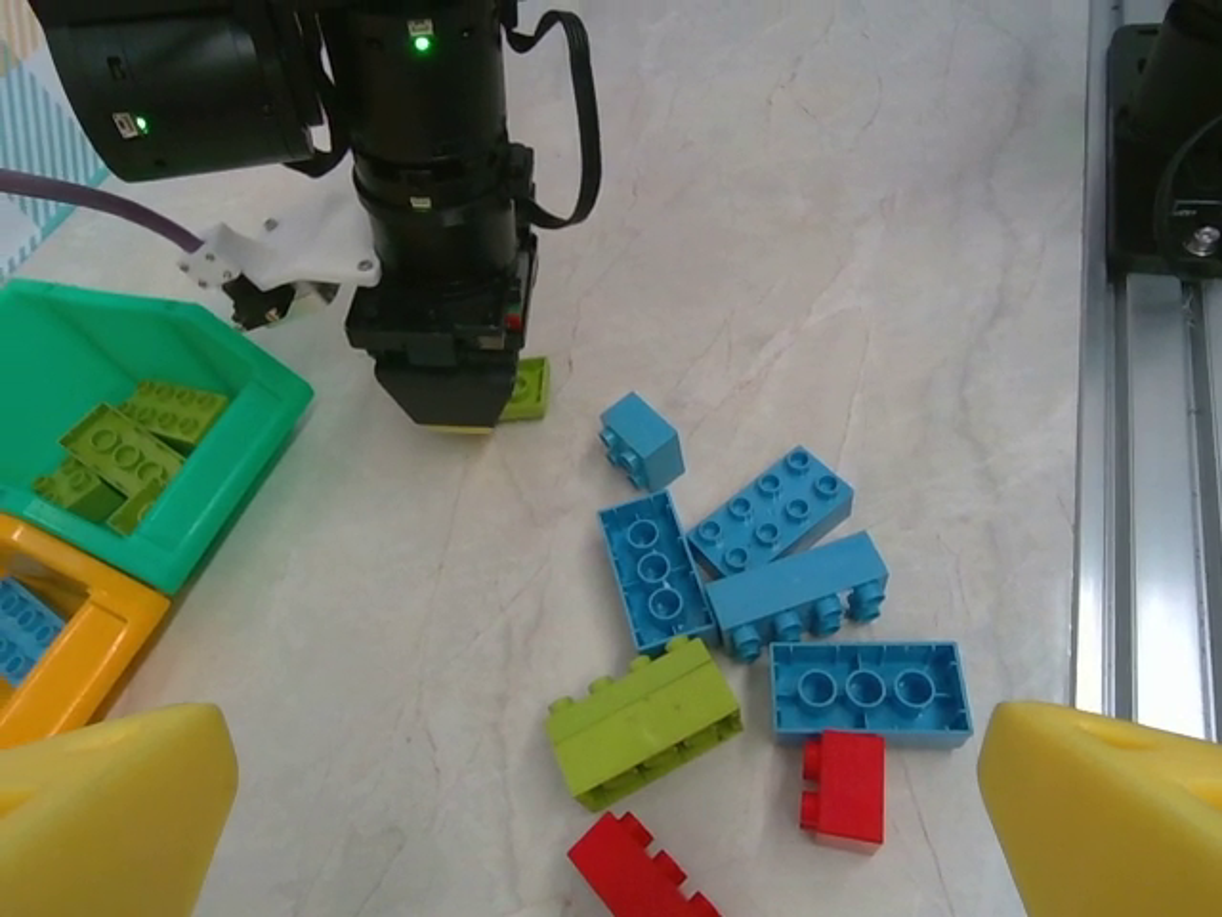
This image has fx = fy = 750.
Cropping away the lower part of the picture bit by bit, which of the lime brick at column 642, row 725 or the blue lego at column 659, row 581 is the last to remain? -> The blue lego
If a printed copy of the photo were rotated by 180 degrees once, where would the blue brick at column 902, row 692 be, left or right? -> Left
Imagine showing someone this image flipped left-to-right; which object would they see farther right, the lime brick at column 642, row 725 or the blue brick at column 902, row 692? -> The lime brick
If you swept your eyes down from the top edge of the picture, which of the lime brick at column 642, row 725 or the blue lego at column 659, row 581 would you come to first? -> The blue lego
